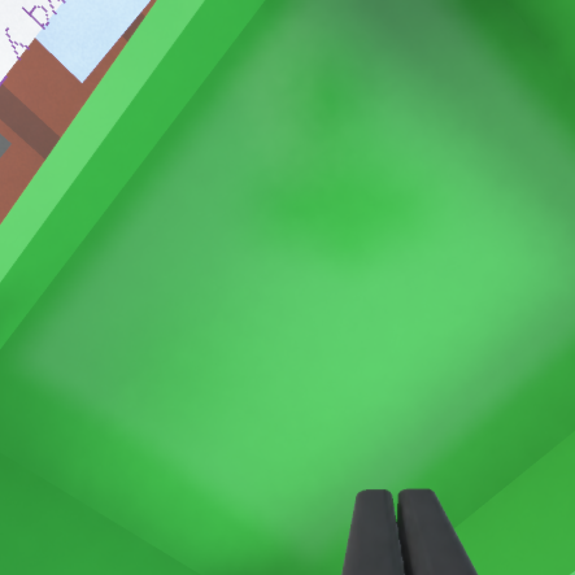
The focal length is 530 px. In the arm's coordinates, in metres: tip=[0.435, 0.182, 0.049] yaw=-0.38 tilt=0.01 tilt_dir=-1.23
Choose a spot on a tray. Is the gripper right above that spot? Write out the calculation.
Tray: pixel (351, 310)
Going straight down, the gripper lands at: (363, 325)
Offset right in the picture ≈ -0.004 m
Offset up in the picture ≈ 0.005 m
Picture right, in the arm's axes = (cos(yaw), sin(yaw)) = (cos(-0.38), sin(-0.38)) = (0.929, -0.371)
Picture up, in the arm's axes = (-sin(yaw), cos(yaw)) = (0.371, 0.929)
Move = offset right * picture right + offset up * picture up = -0.004 * (0.929, -0.371) + 0.005 * (0.371, 0.929) = (-0.002, 0.006) m
Target = tip + move = (0.435, 0.182) + (-0.002, 0.006) = (0.433, 0.188) m
Distance to move = sqrt((-0.002)^2 + 0.006^2) = 0.006 m
Lined up (within 0.02 m)? 0.006 < 0.02, so yes
